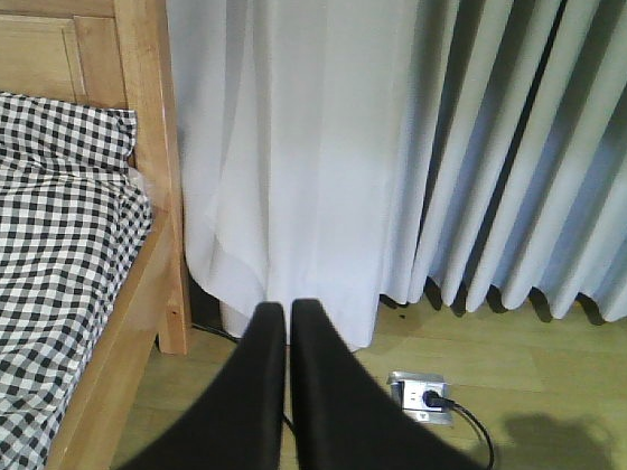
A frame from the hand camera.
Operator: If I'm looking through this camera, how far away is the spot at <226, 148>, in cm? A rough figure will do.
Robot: 103cm
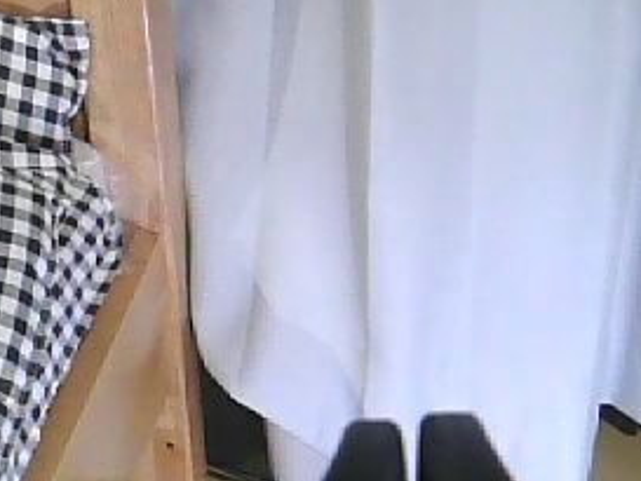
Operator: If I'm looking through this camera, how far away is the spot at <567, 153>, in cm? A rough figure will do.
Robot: 103cm
